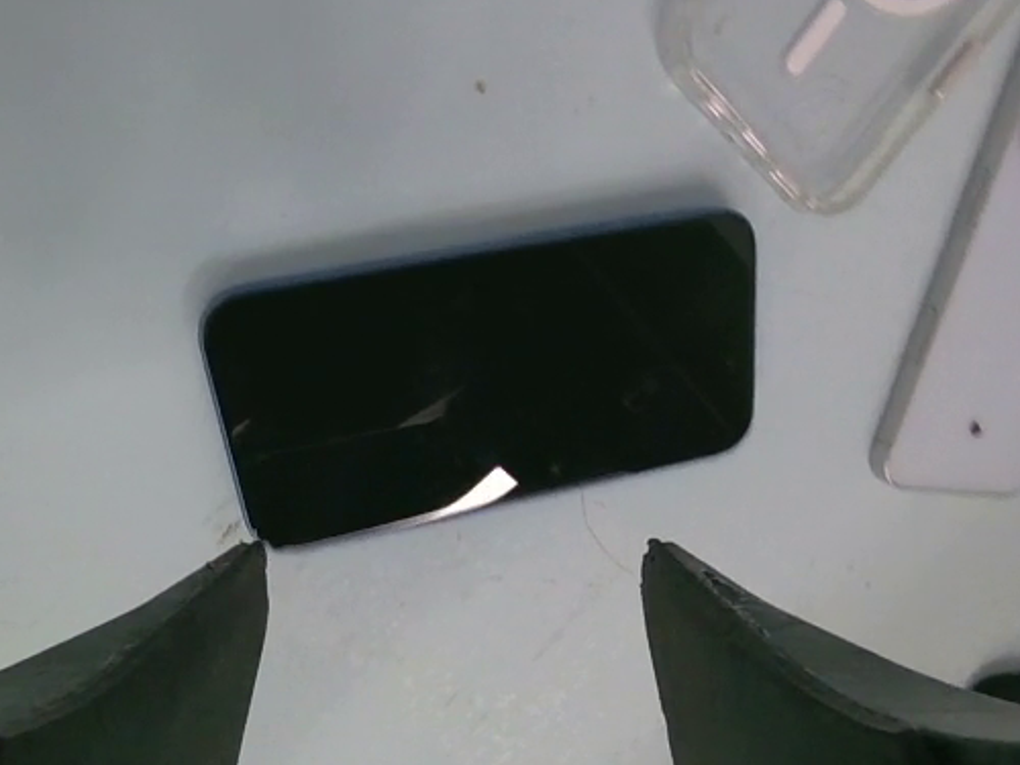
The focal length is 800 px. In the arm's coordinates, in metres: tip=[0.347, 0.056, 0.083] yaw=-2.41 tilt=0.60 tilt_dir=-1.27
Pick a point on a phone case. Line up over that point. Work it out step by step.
Phone case: at (817, 70)
Spot straight below the gripper: (381, 448)
Gap right in the image ≈ 0.123 m
Gap up in the image ≈ 0.094 m
Image right, in the arm's axes = (cos(yaw), sin(yaw)) = (cos(-2.41), sin(-2.41)) = (-0.744, -0.668)
Image up, in the arm's axes = (-sin(yaw), cos(yaw)) = (0.668, -0.744)
Move = gap right * image right + gap up * image up = 0.123 * (-0.744, -0.668) + 0.094 * (0.668, -0.744) = (-0.029, -0.152) m
Goal = tip + move = (0.347, 0.056) + (-0.029, -0.152) = (0.318, -0.096) m
Distance to move = sqrt((-0.029)^2 + (-0.152)^2) = 0.155 m
Lined up before moving (within 0.02 m)? 0.155 >= 0.02, so no
